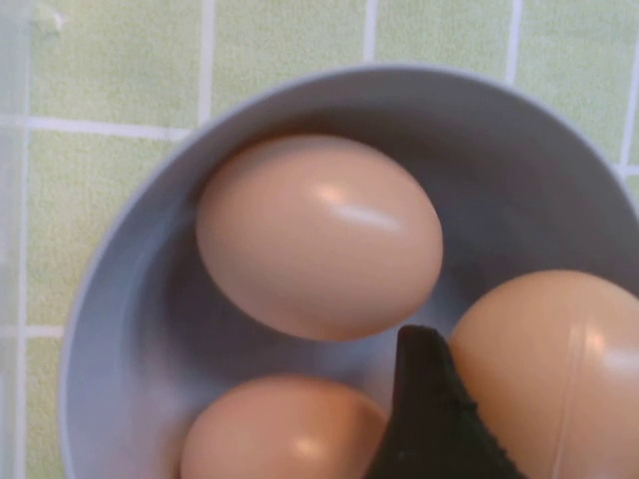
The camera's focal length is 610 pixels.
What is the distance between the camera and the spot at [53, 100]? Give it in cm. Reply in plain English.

14cm or so.

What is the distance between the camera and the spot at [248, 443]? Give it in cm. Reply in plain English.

12cm or so.

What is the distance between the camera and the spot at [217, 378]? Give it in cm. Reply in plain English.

15cm or so.

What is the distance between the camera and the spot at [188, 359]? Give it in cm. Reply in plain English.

15cm or so.

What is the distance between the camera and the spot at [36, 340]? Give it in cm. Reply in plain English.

14cm or so.

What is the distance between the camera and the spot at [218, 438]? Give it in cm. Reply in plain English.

13cm or so.

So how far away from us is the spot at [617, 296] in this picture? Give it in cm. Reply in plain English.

It's roughly 11cm from the lens.

